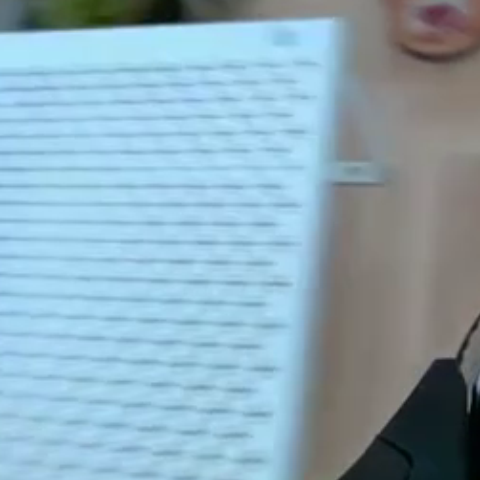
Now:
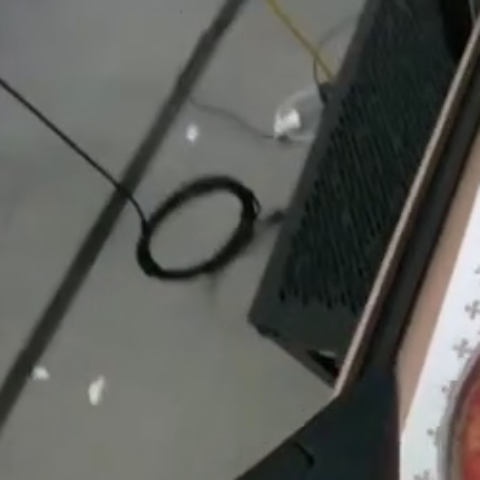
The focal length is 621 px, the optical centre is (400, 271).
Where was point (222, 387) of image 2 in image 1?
hidden
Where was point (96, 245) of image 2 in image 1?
out of view
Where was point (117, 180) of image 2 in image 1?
out of view
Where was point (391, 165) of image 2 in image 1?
hidden
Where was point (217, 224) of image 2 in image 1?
hidden
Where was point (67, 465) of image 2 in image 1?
out of view
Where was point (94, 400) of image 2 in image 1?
out of view
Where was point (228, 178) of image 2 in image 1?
hidden
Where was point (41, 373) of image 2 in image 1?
out of view
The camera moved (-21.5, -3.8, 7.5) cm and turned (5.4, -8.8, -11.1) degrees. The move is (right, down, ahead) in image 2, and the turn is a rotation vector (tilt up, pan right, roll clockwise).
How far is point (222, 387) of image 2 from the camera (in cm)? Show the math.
Match in image 1: hidden, so can't triangulate
Estimated depth ≈ 125.4 cm
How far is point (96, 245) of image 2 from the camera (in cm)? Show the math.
Match in image 1: out of view, so can't triangulate
Estimated depth ≈ 148.7 cm
